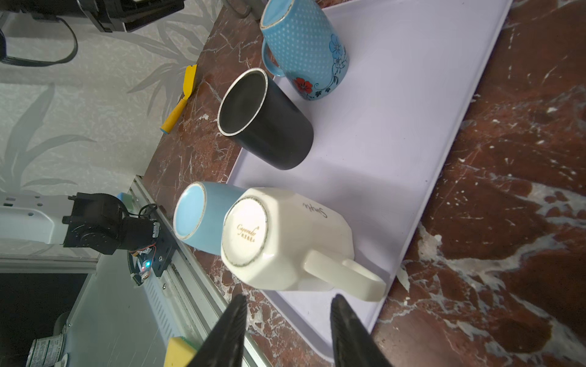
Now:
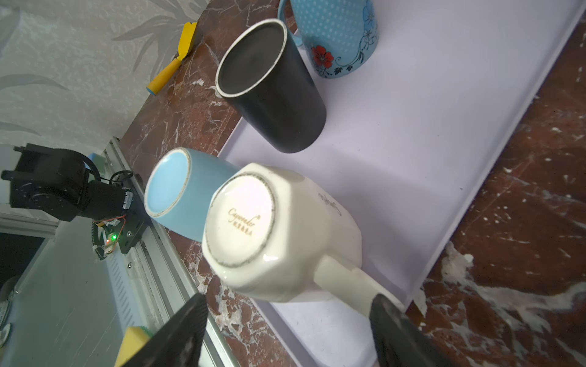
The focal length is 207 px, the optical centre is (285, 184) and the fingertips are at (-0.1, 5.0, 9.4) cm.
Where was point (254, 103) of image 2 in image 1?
[250, 136]
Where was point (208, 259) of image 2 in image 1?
[226, 263]
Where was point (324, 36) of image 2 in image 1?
[301, 70]
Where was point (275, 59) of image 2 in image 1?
[260, 101]
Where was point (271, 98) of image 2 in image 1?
[263, 130]
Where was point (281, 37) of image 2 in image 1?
[263, 83]
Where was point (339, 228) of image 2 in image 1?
[324, 228]
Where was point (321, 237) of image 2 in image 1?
[306, 237]
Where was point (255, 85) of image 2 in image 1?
[248, 124]
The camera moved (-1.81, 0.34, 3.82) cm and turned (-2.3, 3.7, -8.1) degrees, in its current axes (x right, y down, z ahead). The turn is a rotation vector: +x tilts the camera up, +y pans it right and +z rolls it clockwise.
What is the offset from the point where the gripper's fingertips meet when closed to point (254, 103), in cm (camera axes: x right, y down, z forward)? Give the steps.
Same point in image 1: (250, 136)
Lens distortion: small, but non-square pixels can throw off triangulation
Estimated depth ≈ 17.8 cm
Right of the camera ≈ -2.7 cm
Down from the camera ≈ -6.6 cm
From the fingertips = (right, down, depth) − fingertips = (-2.7, -6.6, 17.8) − (-0.1, 5.0, 9.4) = (-2.6, -11.6, 8.4) cm
Is that point where the fingertips would close? no
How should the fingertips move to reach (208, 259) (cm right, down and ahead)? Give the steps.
Same point in image 1: (226, 263)
Lens distortion: small, but non-square pixels can throw off triangulation
Estimated depth ≈ 11.0 cm
Right of the camera ≈ -4.1 cm
Down from the camera ≈ 3.7 cm
From the fingertips = (right, down, depth) − fingertips = (-4.1, 3.7, 11.0) − (-0.1, 5.0, 9.4) = (-4.0, -1.3, 1.6) cm
Is that point where the fingertips would close? no
